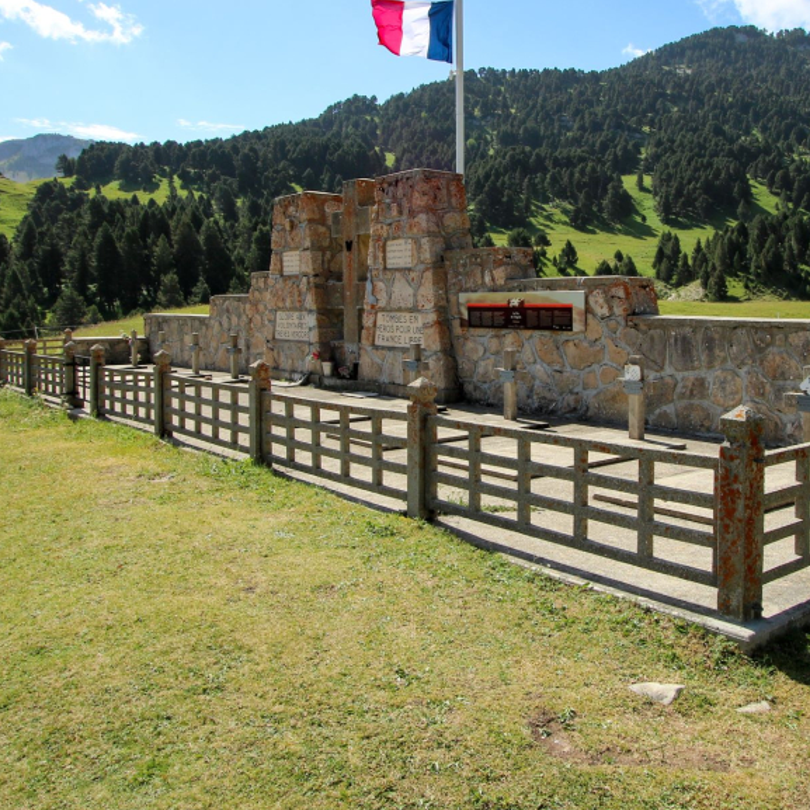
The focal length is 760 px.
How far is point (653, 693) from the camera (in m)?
3.521
